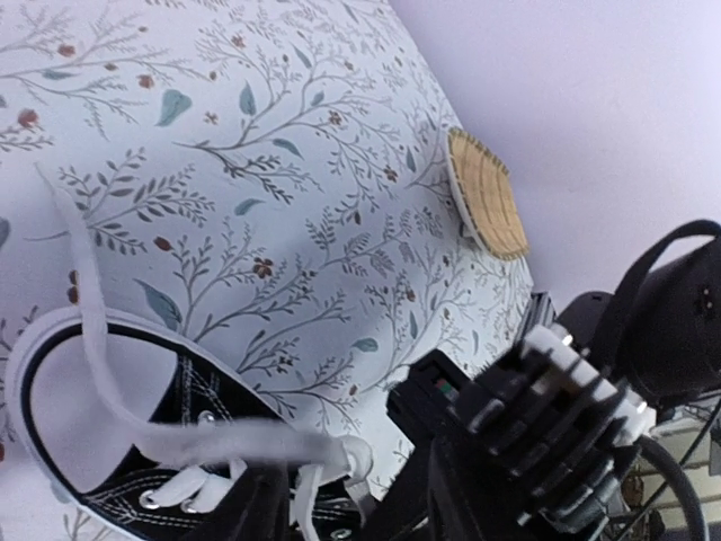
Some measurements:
Operator: Which is further off, the spot at (186, 59) or the spot at (446, 112)?
Robot: The spot at (446, 112)
Operator: How far does the camera sit from the spot at (496, 369)?
Robot: 2.4 in
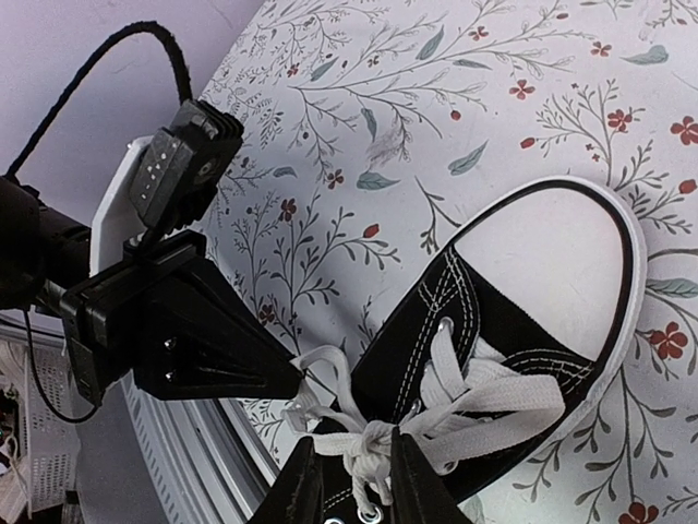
Operator: Which is further off, the spot at (446, 368) or the spot at (237, 163)?
Robot: The spot at (237, 163)
Operator: How far does the camera sit from the spot at (615, 439)?
Robot: 4.3 in
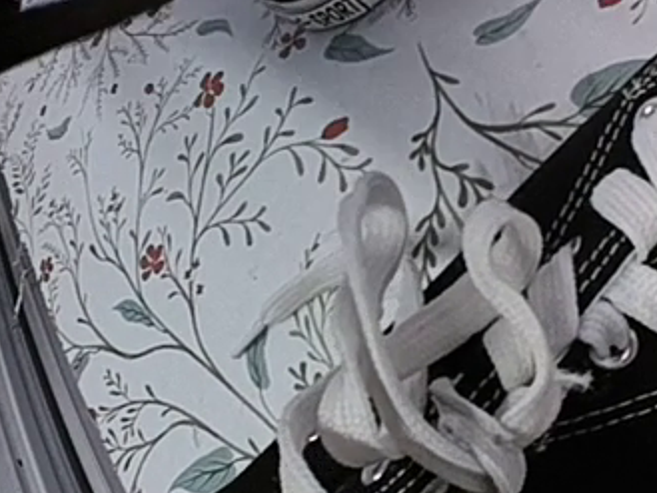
Operator: Which is further off, the spot at (418, 110) or the spot at (110, 344)?
Robot: The spot at (110, 344)
Operator: How far does the camera sit from the spot at (370, 444)?
Robot: 4.0 in
